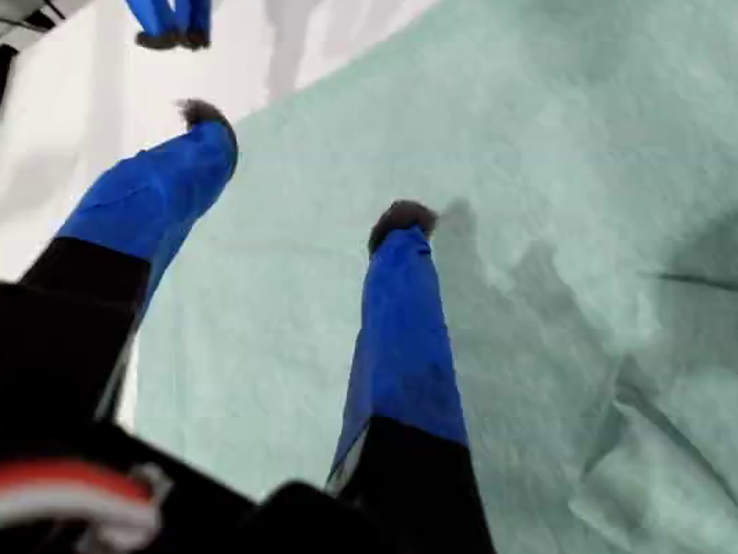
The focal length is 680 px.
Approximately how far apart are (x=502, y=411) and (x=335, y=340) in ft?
0.313

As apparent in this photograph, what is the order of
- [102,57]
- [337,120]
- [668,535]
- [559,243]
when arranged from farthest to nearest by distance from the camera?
1. [102,57]
2. [337,120]
3. [559,243]
4. [668,535]

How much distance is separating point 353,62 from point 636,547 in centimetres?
28.4

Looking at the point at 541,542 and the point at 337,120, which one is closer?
the point at 541,542

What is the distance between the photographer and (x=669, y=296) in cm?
27.2

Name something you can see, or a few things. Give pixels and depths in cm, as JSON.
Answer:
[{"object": "folded sleeve", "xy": [684, 478], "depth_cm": 24.5}]

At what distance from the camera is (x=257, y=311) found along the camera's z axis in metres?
0.376

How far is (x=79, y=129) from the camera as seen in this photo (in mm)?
568

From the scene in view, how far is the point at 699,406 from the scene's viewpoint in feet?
0.830

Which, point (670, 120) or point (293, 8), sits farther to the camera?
point (293, 8)

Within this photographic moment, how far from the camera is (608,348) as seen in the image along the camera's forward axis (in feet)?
0.907

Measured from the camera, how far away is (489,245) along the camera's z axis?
0.317 meters

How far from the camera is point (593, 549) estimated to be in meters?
0.260

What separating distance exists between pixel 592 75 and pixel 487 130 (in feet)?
0.175

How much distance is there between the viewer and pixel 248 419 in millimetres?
359

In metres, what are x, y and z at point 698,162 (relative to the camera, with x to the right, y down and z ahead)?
(0.136, -0.047, 0.281)

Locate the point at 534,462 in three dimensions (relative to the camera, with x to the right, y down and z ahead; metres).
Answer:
(0.068, 0.076, 0.278)

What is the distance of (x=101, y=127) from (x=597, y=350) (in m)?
0.436
